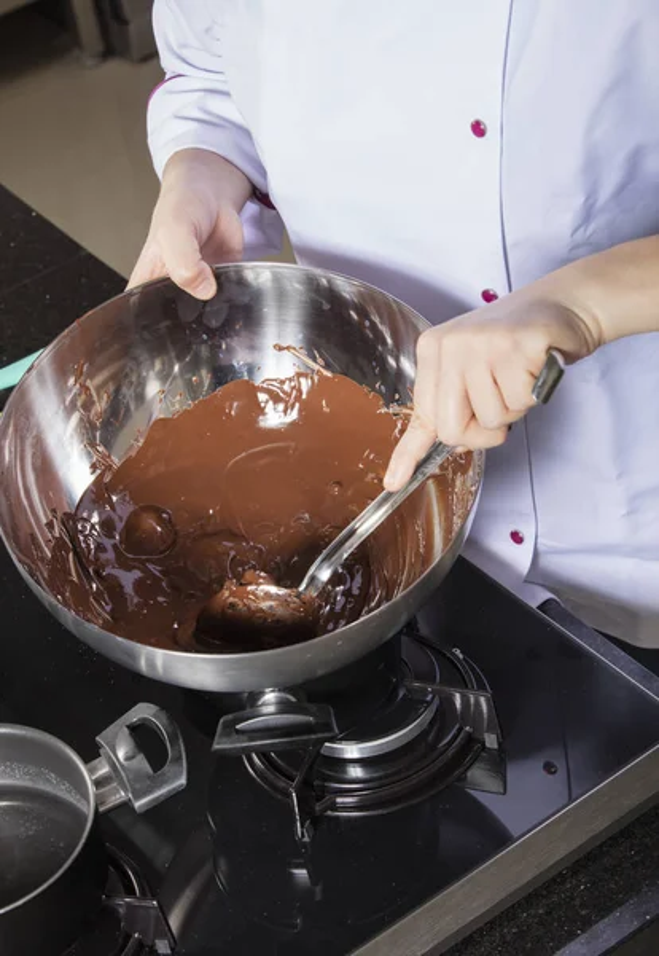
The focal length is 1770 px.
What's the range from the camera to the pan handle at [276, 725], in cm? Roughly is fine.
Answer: 103
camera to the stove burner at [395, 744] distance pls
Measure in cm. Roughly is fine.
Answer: 107
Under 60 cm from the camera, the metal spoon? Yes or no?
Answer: No.
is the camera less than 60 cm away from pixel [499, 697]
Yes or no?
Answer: No.
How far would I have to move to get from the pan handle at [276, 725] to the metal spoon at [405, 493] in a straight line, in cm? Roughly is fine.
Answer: 17
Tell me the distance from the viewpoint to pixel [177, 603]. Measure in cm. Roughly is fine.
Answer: 113
